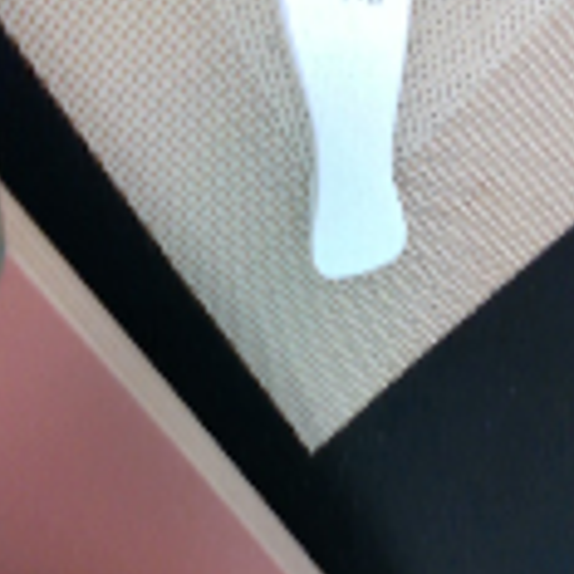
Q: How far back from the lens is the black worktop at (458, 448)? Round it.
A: In this image, the depth of the black worktop at (458, 448) is roughly 0.20 meters.
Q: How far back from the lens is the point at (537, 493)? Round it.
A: In this image, the depth of the point at (537, 493) is roughly 0.21 meters.
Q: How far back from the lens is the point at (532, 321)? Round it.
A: In this image, the depth of the point at (532, 321) is roughly 0.18 meters.
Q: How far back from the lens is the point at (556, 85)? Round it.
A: In this image, the depth of the point at (556, 85) is roughly 0.15 meters.
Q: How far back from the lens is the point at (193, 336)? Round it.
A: In this image, the depth of the point at (193, 336) is roughly 0.18 meters.
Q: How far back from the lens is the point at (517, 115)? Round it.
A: In this image, the depth of the point at (517, 115) is roughly 0.15 meters.
